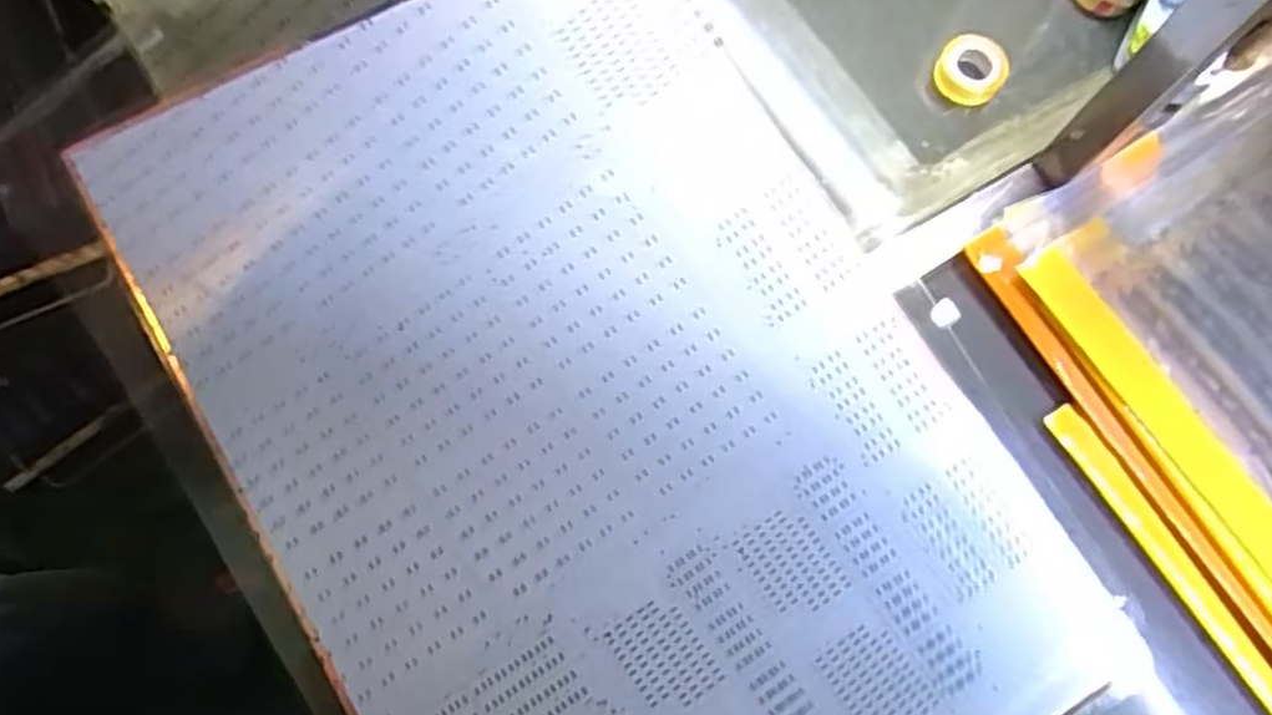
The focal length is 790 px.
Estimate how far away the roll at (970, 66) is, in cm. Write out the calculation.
Edges: (930, 72), (1010, 72)
Actual size: about 5.5 cm
Size in pixels = 1010 - 930 = 80 px
Depth = focal length * actual size / size in pixels = 790 * 5.5 / 80 = 54.3 cm
